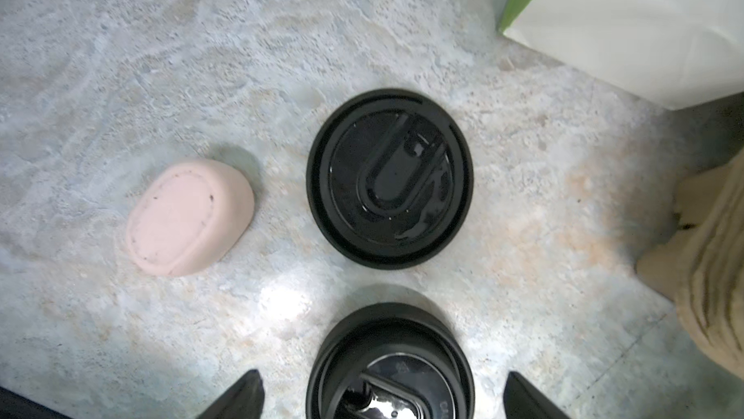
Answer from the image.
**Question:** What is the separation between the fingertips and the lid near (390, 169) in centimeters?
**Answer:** ~8.2 cm

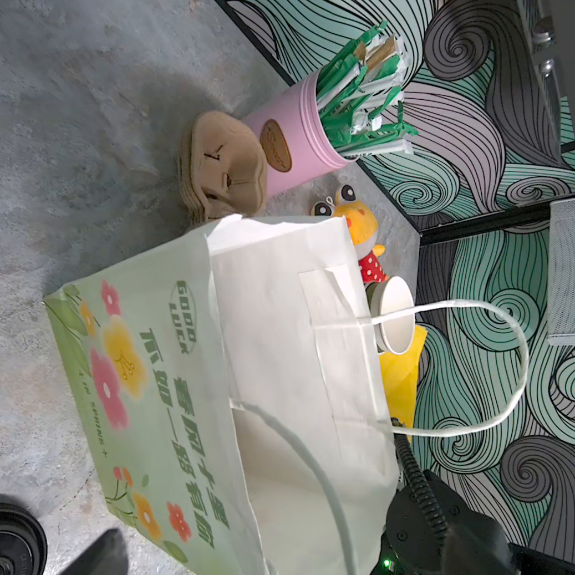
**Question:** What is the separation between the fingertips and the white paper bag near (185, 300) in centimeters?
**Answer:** ~11.1 cm

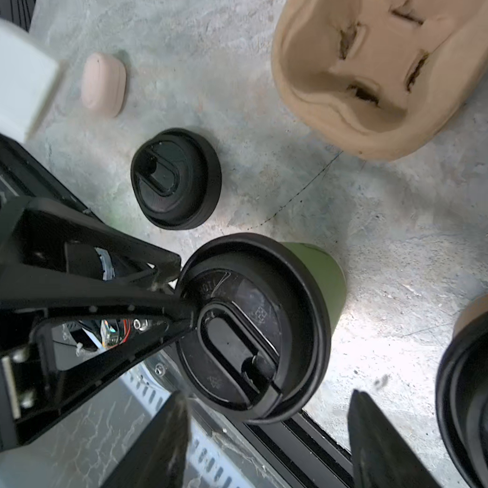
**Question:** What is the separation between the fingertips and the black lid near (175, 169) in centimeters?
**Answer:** ~22.3 cm

